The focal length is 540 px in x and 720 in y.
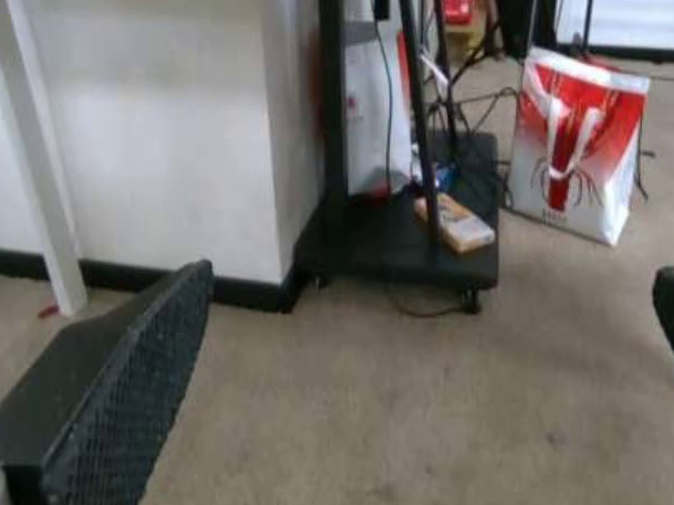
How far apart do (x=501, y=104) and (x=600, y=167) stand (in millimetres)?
926

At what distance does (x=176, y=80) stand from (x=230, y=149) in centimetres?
12.7

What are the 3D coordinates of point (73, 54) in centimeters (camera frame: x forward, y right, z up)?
(100.5, -46.9, 26.6)

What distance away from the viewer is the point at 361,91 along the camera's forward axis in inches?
43.62

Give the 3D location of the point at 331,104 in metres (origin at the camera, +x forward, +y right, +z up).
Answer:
(1.042, -0.009, 0.212)

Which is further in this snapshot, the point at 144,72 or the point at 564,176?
the point at 564,176

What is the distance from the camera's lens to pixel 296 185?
1103 millimetres

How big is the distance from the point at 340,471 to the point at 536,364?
15.67 inches

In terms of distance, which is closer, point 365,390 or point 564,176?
point 365,390

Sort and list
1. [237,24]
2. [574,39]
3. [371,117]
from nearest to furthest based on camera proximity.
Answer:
[237,24]
[371,117]
[574,39]

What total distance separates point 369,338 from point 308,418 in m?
0.196

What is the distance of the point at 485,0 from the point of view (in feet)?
8.236

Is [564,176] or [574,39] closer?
[564,176]

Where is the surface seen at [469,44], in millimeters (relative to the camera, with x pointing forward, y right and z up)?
(2401, 602, 705)

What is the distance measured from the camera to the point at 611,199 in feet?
3.972

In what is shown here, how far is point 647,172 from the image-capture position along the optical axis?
1557mm

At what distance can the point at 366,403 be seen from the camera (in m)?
0.896

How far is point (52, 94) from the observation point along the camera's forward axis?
3.426ft

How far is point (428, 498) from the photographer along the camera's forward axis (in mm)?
751

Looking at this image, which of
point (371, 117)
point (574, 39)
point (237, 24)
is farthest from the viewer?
point (574, 39)

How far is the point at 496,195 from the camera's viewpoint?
128.3 cm

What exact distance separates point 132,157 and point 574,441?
871mm

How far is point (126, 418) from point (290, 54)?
3.210 feet
